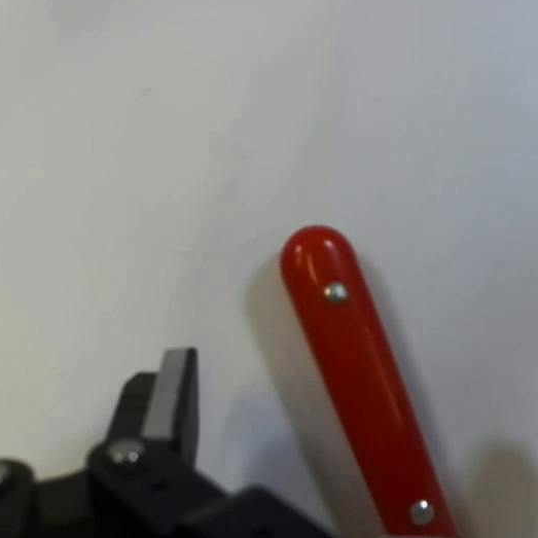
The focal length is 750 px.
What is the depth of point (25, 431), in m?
0.18
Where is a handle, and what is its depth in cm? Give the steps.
Pixel: (361, 375)
Endpoints: (303, 228), (426, 536)
Apparent size = sqrt((426 - 303)^2 + (536 - 228)^2) = 332 px
Physical size ≈ 7.3 cm
Depth = focal length * physical size / apparent size = 750 * 7.3 / 332 = 16.5 cm
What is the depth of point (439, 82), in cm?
18.3
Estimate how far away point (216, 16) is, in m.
0.18
